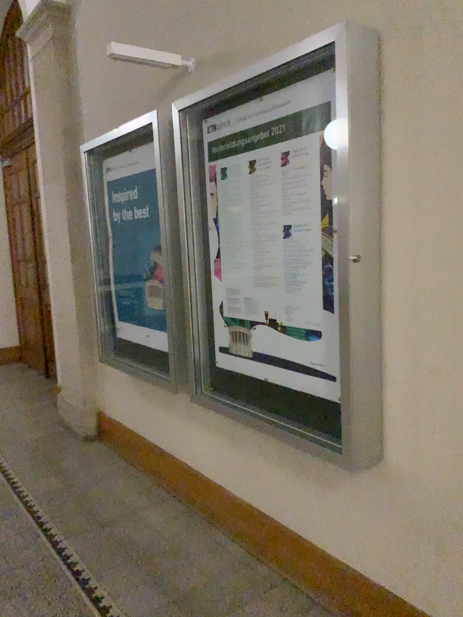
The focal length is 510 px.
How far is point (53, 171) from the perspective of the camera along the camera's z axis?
13.6ft

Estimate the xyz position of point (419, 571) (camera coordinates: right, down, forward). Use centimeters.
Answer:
(65, 93, 177)

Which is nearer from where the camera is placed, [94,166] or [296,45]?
[296,45]

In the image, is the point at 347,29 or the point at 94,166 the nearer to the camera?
the point at 347,29

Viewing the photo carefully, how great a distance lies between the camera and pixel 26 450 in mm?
3902

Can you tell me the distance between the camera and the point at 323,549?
7.12ft

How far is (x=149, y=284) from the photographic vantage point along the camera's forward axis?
288 centimetres

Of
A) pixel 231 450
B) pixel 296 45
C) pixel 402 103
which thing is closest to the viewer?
pixel 402 103

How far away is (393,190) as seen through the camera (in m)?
1.71

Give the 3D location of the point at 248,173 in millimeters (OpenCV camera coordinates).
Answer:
(76, -548, 2199)

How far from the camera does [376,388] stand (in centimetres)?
184

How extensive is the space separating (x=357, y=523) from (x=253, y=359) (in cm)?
78

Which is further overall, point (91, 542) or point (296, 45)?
point (91, 542)

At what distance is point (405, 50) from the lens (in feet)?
5.30

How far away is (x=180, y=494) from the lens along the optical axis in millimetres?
3076

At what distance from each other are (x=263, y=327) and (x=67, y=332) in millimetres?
2594

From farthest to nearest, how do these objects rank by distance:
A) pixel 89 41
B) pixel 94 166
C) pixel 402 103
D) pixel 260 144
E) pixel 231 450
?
pixel 89 41 > pixel 94 166 > pixel 231 450 > pixel 260 144 > pixel 402 103

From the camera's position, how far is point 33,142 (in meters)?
4.19

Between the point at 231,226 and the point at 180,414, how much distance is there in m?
1.30

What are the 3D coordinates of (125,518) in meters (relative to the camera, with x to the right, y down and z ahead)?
(-0.59, 1.22, 2.90)

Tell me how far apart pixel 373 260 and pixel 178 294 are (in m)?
1.18

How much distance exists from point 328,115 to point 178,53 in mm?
1269

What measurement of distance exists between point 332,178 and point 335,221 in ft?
0.50
